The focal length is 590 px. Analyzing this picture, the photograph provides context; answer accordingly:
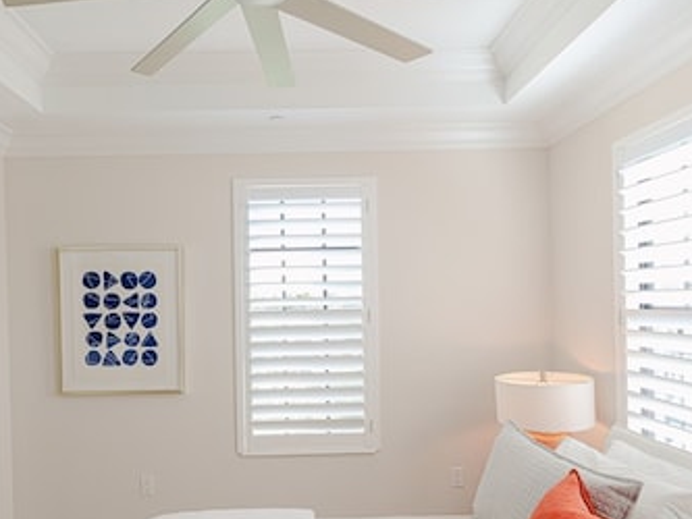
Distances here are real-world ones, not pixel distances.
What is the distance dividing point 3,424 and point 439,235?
2782 millimetres

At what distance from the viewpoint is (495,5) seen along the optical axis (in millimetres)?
2780

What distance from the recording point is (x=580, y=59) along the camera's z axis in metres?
2.70

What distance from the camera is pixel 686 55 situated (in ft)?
8.08

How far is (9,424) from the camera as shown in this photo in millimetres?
3224

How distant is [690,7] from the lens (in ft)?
7.40

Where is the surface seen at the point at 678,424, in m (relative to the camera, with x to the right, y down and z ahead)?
(1.28, 0.65, 2.44)

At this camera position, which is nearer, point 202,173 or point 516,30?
point 516,30

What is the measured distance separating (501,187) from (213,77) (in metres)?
1.79

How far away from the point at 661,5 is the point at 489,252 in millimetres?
1635

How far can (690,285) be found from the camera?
94.0 inches

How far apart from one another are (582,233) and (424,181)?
90 cm

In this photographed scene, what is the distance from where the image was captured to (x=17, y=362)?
328cm

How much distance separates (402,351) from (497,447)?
48.4 inches

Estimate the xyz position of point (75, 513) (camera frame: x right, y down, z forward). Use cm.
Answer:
(-161, 151, 326)

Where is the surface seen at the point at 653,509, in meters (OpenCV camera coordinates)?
(0.80, 0.66, 1.62)

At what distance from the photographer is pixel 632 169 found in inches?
111

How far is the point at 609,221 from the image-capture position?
301cm

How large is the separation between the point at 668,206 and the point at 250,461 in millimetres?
2475

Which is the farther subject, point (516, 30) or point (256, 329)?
point (256, 329)
